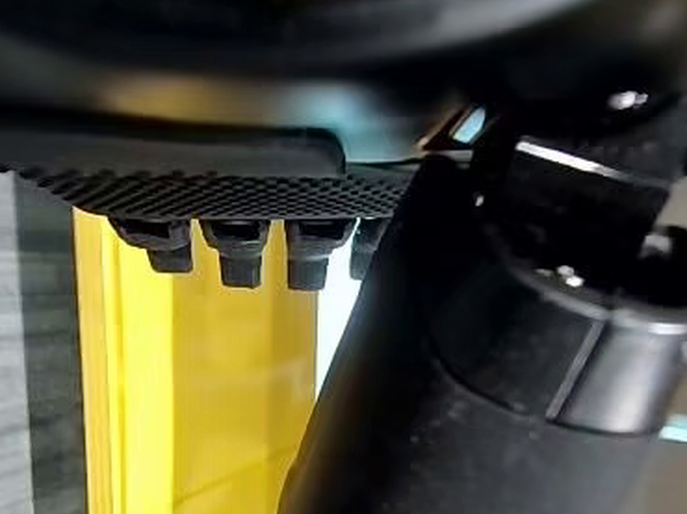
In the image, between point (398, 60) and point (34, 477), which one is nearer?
point (398, 60)

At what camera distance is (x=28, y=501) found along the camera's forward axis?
0.696 metres

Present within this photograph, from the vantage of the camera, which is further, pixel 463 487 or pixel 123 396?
pixel 123 396

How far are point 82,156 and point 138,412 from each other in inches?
23.89

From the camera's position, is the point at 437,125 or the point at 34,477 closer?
the point at 437,125

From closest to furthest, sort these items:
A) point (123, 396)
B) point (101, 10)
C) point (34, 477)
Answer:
1. point (101, 10)
2. point (123, 396)
3. point (34, 477)

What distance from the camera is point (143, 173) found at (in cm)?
7.6

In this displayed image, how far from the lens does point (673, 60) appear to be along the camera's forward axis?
5.5 cm

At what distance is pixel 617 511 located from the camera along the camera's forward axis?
0.061 meters

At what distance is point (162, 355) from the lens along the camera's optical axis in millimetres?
639

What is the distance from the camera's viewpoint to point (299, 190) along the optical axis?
0.093 m

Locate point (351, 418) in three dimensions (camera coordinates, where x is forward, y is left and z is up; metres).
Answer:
(0.062, -0.001, -0.018)

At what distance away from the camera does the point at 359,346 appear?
0.063m

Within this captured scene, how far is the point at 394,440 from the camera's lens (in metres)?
0.058

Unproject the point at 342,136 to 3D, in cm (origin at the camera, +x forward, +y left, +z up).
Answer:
(6.4, 0.0, 1.3)

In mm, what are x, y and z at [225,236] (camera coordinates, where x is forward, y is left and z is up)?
(155, 32, 5)

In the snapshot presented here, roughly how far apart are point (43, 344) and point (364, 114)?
0.781 m

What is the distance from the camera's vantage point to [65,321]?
74.9cm

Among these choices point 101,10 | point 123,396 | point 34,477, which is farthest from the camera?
point 34,477

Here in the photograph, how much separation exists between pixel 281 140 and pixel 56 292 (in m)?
0.770

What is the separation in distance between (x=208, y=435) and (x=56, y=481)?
0.791 feet

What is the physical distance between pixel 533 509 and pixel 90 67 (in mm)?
63

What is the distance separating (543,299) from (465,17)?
25 millimetres
